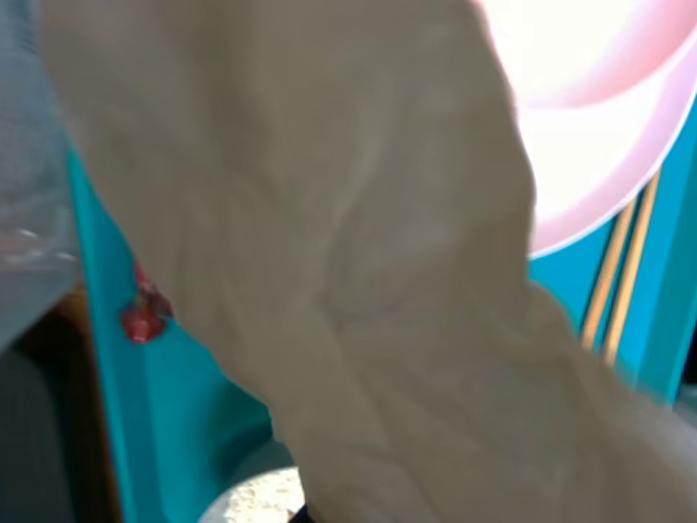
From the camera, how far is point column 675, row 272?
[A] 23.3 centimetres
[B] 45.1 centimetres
A
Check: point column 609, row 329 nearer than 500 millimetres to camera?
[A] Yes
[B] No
A
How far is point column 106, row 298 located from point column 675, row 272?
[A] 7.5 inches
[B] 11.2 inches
B
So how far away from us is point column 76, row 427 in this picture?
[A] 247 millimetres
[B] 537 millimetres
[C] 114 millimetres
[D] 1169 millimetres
A
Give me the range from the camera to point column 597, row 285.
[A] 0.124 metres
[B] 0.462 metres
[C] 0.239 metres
C
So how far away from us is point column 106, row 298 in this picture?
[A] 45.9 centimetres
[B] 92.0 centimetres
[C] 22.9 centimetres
C
